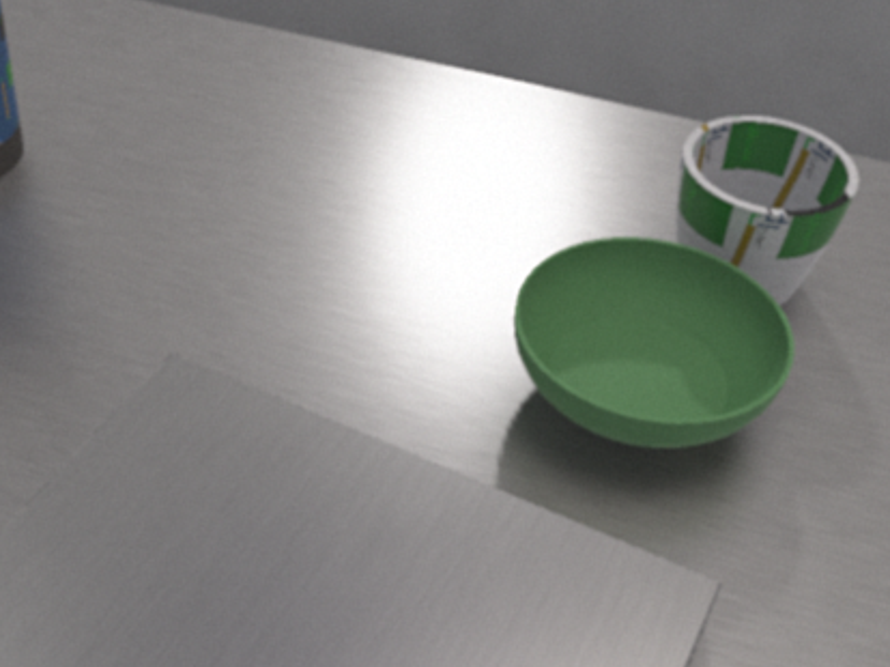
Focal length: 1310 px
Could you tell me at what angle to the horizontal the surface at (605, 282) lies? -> ~54°
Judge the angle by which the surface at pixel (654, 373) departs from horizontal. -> ~0°
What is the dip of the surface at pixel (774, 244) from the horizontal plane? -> ~83°
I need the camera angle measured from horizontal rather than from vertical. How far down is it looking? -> ~42°
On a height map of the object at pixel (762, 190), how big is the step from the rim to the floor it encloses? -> ~4.8 cm
